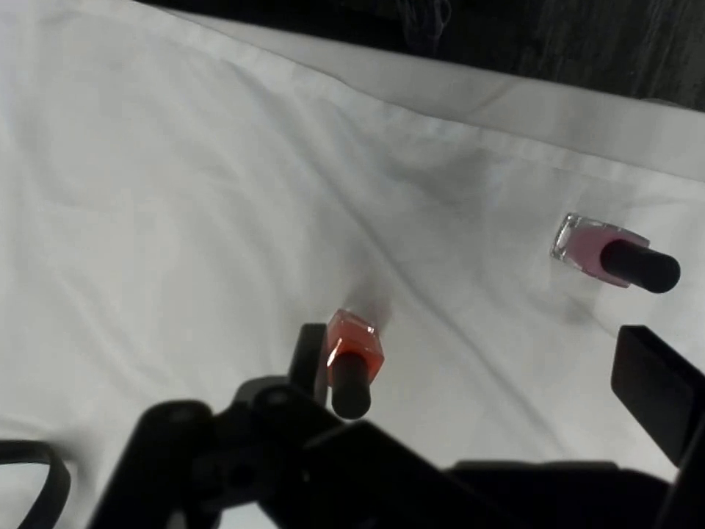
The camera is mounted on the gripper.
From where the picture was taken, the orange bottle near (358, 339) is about 0.265m away.
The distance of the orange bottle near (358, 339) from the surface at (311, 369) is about 0.137m.
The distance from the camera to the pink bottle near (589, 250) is 0.268m.
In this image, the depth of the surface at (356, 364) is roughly 0.253m.
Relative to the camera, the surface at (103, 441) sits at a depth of 0.318m.
